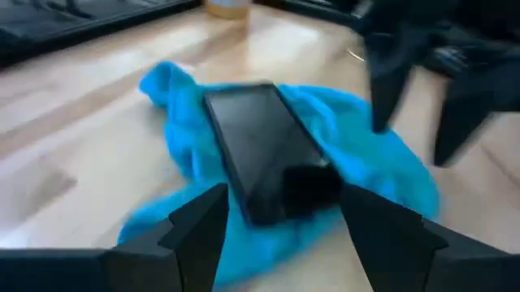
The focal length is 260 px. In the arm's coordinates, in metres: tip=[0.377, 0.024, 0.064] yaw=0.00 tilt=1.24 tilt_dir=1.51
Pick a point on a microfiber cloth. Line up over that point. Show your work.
Microfiber cloth: pixel (273, 244)
Spot straight below the gripper: (261, 272)
Offset right in the image ≈ 0.006 m
Offset up in the image ≈ 0.013 m
Image right, in the arm's axes = (cos(yaw), sin(yaw)) = (cos(0.00), sin(0.00)) = (1.000, 0.000)
Image up, in the arm's axes = (-sin(yaw), cos(yaw)) = (0.000, 1.000)
Move = offset right · image right + offset up · image up = 0.006 · (1.000, 0.000) + 0.013 · (0.000, 1.000) = (0.006, 0.013) m
New position = tip + move = (0.377, 0.024) + (0.006, 0.013) = (0.383, 0.037) m
Length of the move = √(0.006² + 0.013²) = 0.014 m
Already lined up (within 0.02 m)? 0.014 < 0.02, so yes
